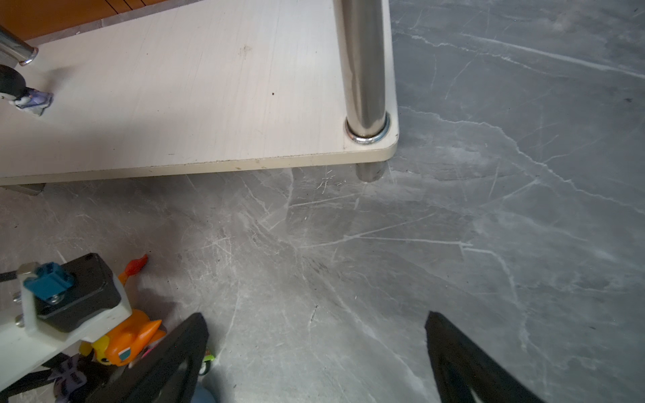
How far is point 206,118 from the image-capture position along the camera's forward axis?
0.195m

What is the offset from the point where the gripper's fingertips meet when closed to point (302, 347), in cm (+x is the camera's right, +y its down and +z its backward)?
(-1.1, 6.2, -8.6)

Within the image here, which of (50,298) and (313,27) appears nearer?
(50,298)

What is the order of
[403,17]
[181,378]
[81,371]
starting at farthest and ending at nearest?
[403,17] > [81,371] > [181,378]

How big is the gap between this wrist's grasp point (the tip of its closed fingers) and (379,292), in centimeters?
10.2

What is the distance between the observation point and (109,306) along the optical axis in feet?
0.502

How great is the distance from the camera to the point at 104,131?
0.732 ft

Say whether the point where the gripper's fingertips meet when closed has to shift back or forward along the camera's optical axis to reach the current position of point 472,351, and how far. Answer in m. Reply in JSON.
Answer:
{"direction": "back", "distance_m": 0.024}

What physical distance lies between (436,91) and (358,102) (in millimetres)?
146

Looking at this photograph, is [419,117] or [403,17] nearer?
[419,117]

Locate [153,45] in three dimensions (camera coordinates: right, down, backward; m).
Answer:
(-0.182, -0.157, -0.252)

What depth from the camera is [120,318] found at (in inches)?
6.42

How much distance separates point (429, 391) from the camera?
15.5 cm

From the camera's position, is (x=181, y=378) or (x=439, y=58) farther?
(x=439, y=58)

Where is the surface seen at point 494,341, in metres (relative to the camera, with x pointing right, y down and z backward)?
(0.123, 0.093, -0.155)

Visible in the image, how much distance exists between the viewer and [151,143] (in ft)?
0.662

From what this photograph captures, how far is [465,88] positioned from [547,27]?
99mm

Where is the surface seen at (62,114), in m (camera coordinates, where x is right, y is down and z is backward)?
(-0.283, -0.086, -0.252)

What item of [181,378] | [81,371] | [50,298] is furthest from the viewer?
[81,371]

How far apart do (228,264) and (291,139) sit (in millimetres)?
131

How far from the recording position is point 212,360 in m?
0.194

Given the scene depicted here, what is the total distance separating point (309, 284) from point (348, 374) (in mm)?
67

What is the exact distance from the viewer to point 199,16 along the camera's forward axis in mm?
250

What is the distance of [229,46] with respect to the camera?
220 millimetres

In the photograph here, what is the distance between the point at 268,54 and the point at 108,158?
6.80 inches

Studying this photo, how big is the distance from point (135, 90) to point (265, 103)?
6.11 inches

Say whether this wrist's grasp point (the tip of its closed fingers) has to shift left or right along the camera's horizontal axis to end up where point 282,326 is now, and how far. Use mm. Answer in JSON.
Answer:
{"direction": "left", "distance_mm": 29}
